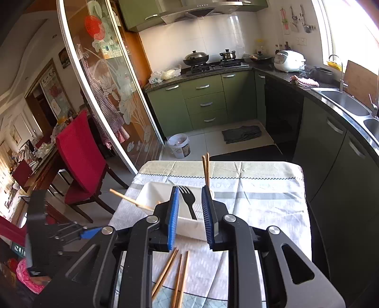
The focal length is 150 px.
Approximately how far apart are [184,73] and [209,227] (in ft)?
6.28

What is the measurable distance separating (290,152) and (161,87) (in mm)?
1483

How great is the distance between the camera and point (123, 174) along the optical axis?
1.78 metres

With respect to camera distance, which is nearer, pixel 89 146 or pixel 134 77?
pixel 89 146

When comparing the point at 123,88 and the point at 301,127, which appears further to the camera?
the point at 123,88

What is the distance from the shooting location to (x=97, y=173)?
3.649ft

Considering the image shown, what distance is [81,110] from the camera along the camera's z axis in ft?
6.98

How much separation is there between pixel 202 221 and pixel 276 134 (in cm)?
142.7

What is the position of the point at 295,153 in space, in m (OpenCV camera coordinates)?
(0.879, -0.023, 0.967)

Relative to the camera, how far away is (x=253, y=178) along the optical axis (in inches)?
16.14

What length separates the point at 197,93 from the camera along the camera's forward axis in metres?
1.57

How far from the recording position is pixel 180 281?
246 millimetres

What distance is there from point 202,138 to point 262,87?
988 mm

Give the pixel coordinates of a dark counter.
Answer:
(308, 89)

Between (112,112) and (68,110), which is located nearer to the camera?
(112,112)

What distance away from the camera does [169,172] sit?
0.53m

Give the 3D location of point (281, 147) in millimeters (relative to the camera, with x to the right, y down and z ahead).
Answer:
(917, -90, 1222)

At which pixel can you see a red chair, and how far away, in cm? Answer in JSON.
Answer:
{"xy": [80, 156], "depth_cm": 89.7}

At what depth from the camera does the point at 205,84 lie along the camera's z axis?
1491 millimetres
